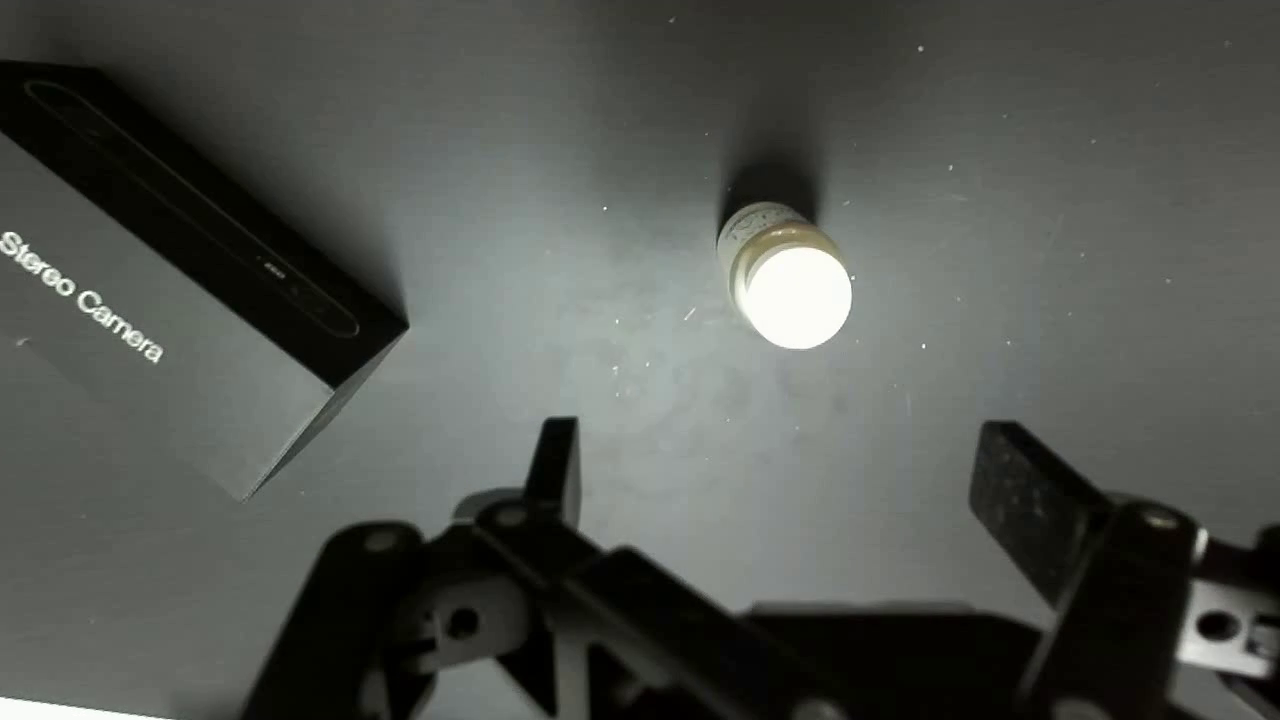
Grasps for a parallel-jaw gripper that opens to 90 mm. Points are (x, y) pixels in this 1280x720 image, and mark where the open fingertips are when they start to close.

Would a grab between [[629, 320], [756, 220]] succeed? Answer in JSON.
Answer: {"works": false, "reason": "slips"}

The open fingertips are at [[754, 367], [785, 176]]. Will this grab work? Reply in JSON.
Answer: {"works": true}

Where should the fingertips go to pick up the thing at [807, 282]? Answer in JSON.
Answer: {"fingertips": [[716, 321], [851, 225]]}

